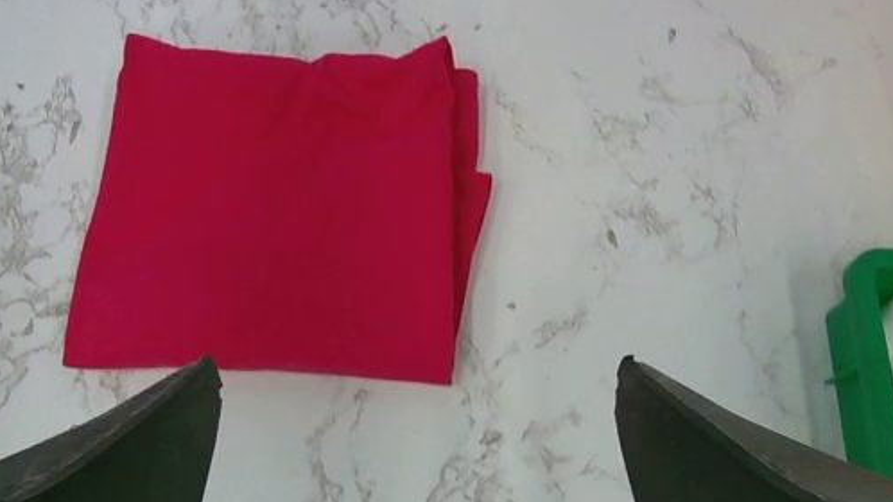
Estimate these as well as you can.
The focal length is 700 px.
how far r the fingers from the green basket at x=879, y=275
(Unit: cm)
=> 33 cm
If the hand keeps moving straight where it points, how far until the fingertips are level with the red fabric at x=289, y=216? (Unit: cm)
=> 23 cm
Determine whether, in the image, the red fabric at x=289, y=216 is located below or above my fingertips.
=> above
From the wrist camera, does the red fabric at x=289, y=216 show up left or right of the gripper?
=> left
